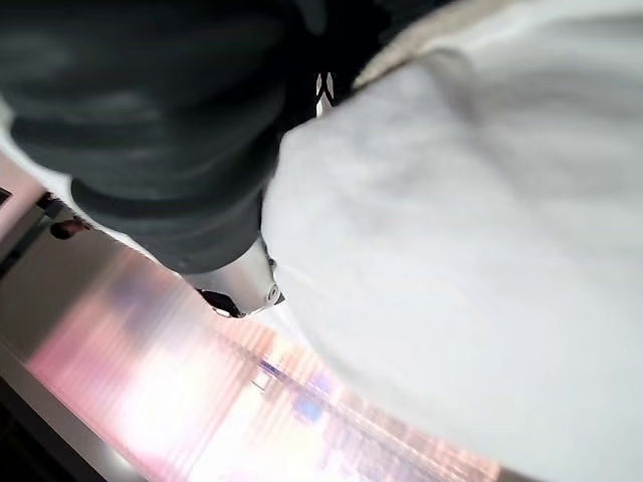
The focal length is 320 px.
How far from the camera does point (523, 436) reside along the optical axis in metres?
0.093

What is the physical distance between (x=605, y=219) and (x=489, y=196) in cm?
2.5

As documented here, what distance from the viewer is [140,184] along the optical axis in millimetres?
71

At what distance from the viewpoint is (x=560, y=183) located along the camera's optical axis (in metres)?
0.078

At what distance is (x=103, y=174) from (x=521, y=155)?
10.0cm

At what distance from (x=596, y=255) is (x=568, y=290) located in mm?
10

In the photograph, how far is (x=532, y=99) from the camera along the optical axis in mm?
81

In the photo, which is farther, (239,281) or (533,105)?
(239,281)

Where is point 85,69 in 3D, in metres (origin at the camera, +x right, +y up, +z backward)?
(-0.035, 0.029, -0.050)

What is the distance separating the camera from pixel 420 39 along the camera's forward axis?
0.074 meters

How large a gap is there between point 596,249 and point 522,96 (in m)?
0.042

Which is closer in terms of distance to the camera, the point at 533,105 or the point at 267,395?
the point at 533,105

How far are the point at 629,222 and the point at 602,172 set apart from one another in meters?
0.013

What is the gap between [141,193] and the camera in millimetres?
75

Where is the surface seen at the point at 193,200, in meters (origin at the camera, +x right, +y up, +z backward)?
(-0.028, 0.014, -0.078)

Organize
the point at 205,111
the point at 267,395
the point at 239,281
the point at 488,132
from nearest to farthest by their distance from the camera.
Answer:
the point at 205,111, the point at 488,132, the point at 239,281, the point at 267,395

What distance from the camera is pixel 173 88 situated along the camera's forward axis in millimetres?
56

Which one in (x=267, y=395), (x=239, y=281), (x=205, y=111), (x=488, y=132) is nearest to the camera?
(x=205, y=111)

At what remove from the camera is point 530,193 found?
8.0 centimetres

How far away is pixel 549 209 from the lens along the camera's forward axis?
0.259ft

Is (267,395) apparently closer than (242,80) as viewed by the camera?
No

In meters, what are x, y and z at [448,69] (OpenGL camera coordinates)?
(0.032, 0.042, -0.071)
